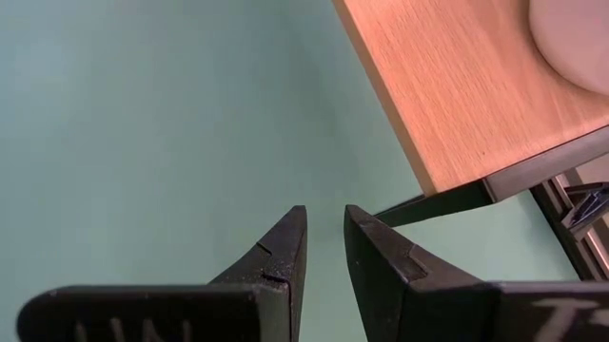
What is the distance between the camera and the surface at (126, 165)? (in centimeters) Looks like 28 centimeters.
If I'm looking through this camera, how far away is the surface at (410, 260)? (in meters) 0.07 meters or so.
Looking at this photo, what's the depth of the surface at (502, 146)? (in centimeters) Estimated at 16 centimeters.
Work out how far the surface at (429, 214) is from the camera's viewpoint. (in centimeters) Close to 16 centimeters.
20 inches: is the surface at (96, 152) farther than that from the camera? no
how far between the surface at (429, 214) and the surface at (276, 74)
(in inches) Close to 9 inches.
